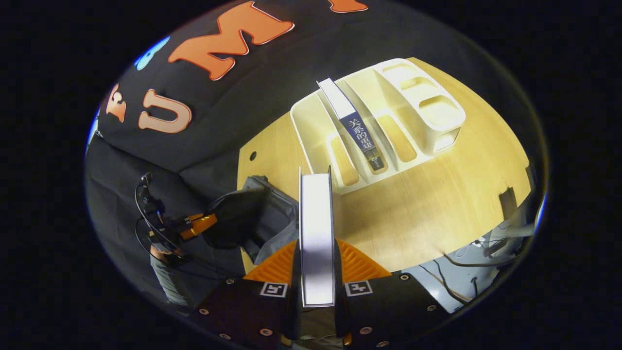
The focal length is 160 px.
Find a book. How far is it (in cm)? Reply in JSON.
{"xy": [316, 228], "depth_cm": 14.4}
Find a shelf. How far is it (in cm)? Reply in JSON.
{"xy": [413, 97], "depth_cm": 23.5}
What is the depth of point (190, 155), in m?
0.762
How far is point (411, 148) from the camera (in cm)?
35.9
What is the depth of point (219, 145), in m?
0.793
